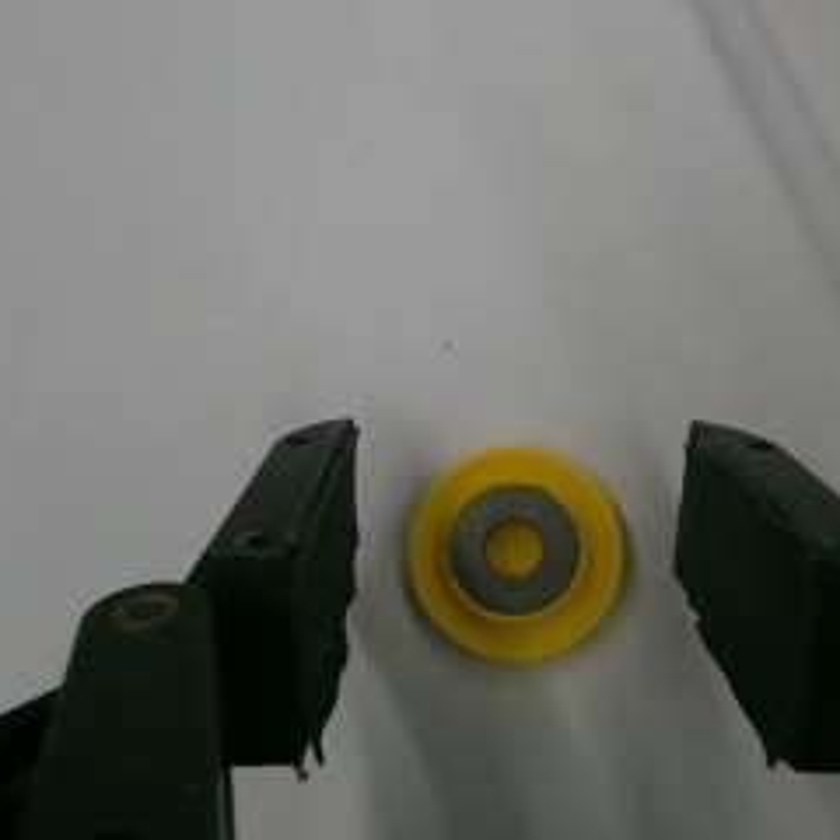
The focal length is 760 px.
To pick up the small yellow disc, how wide is it across? No need to be exact.
~3 cm

If I'm looking through this camera, how far away is the small yellow disc? No need to be exact.
~11 cm

